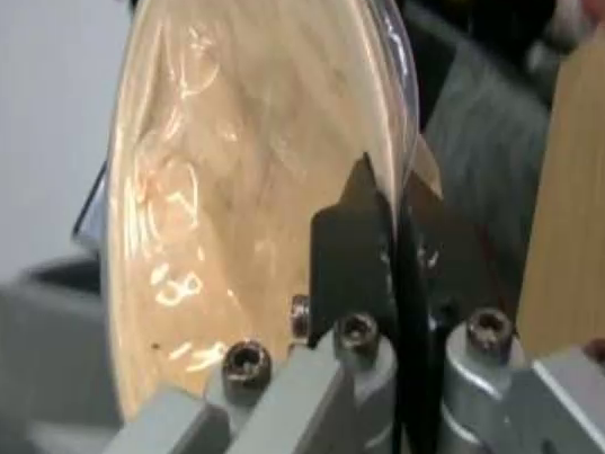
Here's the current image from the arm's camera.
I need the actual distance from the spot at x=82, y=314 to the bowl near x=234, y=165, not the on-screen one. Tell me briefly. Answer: The straight-line distance between the spot at x=82, y=314 and the bowl near x=234, y=165 is 41.7 inches.
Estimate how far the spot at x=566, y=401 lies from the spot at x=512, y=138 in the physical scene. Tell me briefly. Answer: Measured in 3D, the distance from the spot at x=512, y=138 to the spot at x=566, y=401 is 35.1 inches.
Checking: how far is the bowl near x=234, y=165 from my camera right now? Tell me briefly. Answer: The distance between the lens and the bowl near x=234, y=165 is 8.3 inches.
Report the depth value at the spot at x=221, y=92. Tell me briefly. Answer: The spot at x=221, y=92 sits 8.2 inches from the camera.
